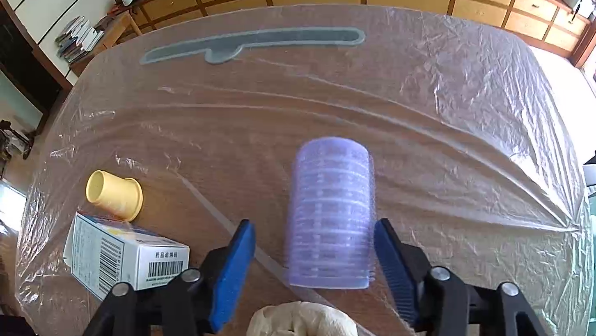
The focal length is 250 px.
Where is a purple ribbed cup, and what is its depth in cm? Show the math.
Pixel: (333, 213)
Opposite edges: (328, 289), (332, 136)
Size in pixels = sqrt((332 - 328)^2 + (289 - 136)^2) = 153 px
True size: about 7.2 cm
Depth = focal length * true size / size in pixels = 250 * 7.2 / 153 = 11.8 cm
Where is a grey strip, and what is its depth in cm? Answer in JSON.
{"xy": [254, 42], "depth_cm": 22.2}
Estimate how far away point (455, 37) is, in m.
0.204
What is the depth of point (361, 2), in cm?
129.8
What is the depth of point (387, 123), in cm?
16.7
